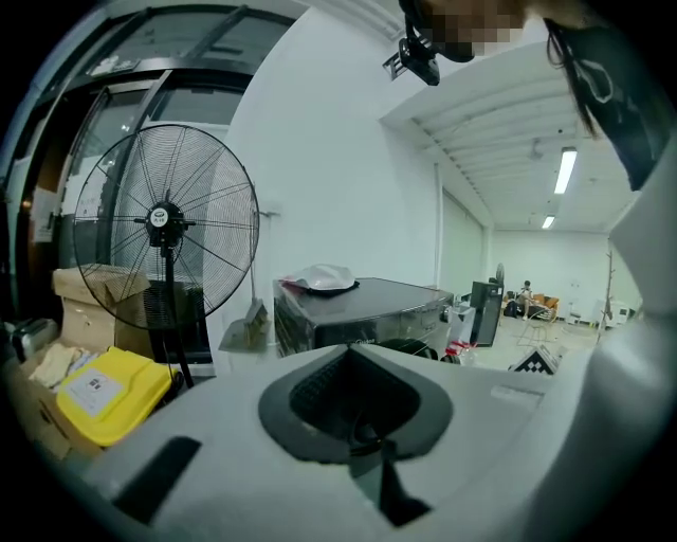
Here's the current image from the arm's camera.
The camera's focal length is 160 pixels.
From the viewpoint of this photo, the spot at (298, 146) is 34.4 in away.
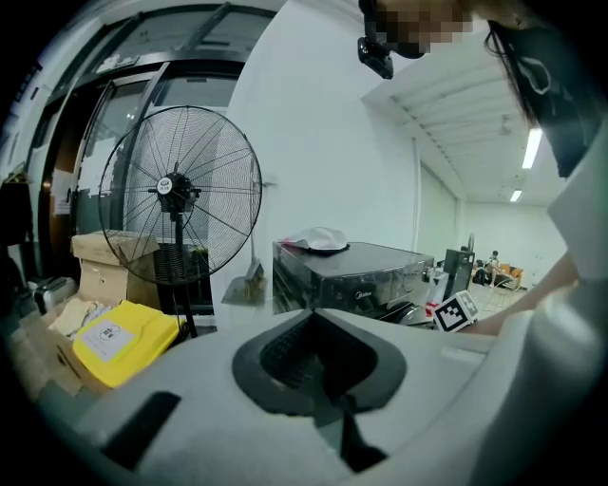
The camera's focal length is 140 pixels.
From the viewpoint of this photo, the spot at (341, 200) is 44.6 in away.
